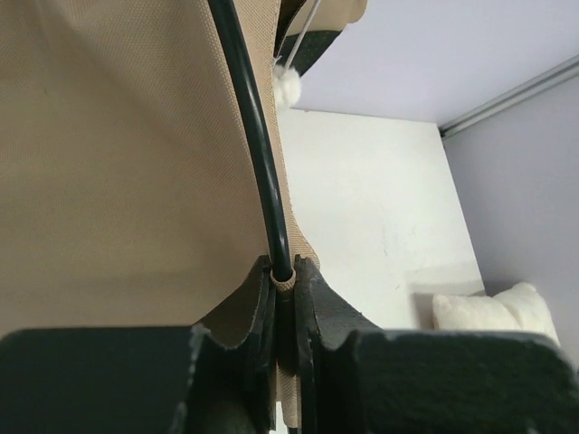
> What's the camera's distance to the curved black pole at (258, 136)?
The estimated depth of the curved black pole at (258, 136) from the camera is 10.4 centimetres.
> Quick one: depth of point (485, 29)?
Point (485, 29) sits 51.8 centimetres from the camera.
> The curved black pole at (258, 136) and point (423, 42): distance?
As the crow flies, the curved black pole at (258, 136) to point (423, 42) is 51.8 centimetres.
